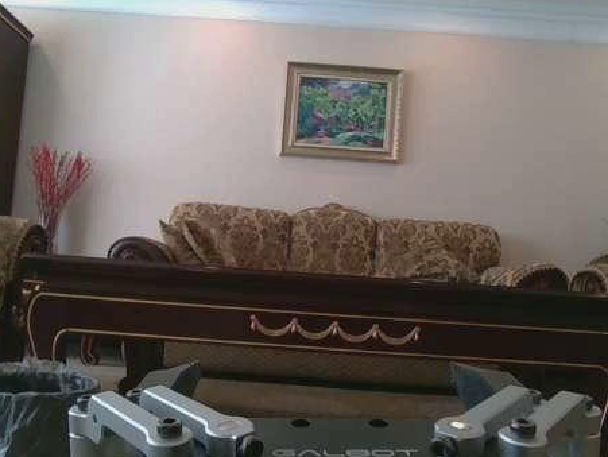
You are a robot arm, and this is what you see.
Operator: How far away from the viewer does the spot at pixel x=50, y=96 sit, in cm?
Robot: 364.7 cm
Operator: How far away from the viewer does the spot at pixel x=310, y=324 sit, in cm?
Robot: 140.8 cm
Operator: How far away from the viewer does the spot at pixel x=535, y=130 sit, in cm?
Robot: 362.4 cm
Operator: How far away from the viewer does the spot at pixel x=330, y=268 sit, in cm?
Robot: 313.7 cm
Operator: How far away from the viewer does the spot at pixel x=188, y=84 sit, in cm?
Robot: 366.4 cm
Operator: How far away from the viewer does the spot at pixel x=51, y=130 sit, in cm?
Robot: 361.6 cm
